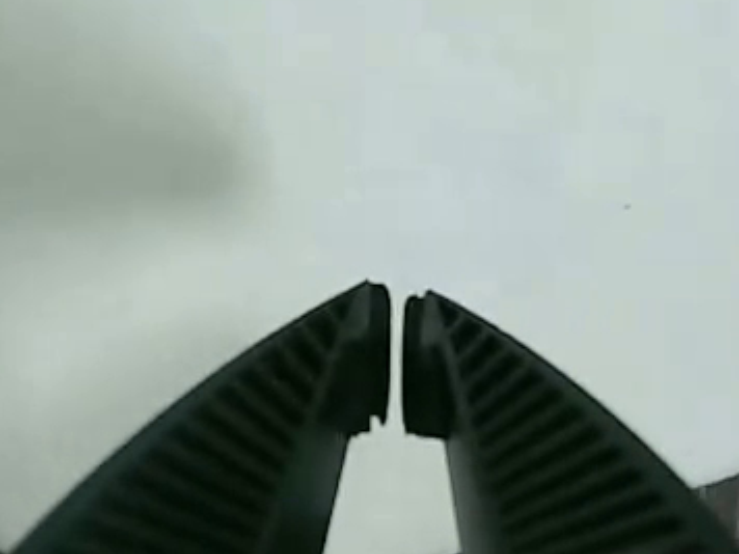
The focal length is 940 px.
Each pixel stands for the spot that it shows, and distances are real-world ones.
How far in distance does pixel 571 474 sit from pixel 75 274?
0.271ft

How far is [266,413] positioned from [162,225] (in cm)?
4.9

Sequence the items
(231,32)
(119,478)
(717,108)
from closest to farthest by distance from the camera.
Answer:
(119,478), (231,32), (717,108)

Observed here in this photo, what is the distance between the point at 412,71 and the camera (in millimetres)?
145

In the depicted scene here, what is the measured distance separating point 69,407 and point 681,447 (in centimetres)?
12.2

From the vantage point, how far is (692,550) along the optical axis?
0.087 meters

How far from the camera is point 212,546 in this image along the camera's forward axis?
91 millimetres

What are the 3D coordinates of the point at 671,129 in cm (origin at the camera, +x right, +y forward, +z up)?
(5.4, 16.3, 2.6)

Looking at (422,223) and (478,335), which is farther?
(422,223)

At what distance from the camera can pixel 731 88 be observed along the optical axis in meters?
0.163

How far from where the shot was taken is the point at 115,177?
0.456 feet

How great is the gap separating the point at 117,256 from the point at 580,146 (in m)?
0.078

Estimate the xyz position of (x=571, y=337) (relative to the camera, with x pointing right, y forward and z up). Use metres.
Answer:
(0.038, 0.178, -0.011)

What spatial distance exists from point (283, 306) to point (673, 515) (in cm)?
8.1

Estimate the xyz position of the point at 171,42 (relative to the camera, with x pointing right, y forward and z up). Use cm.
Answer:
(-2.8, 13.2, 3.3)

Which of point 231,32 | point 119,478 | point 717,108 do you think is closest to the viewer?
point 119,478

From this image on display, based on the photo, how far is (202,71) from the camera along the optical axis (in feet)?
0.445

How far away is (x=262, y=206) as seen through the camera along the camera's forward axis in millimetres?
148

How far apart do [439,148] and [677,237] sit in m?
0.053

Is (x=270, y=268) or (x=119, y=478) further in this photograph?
(x=270, y=268)

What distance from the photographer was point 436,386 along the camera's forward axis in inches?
4.63

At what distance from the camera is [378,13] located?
5.47 inches

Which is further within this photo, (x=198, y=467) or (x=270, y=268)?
(x=270, y=268)
